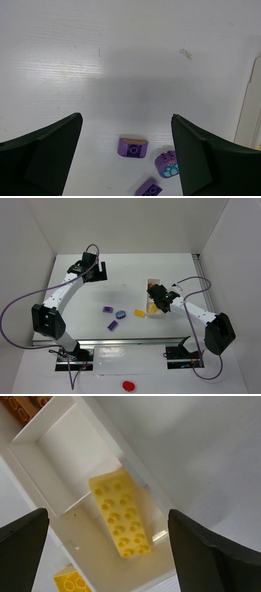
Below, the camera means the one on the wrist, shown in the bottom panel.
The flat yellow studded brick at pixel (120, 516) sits 6.0 cm from the gripper's fingertips.
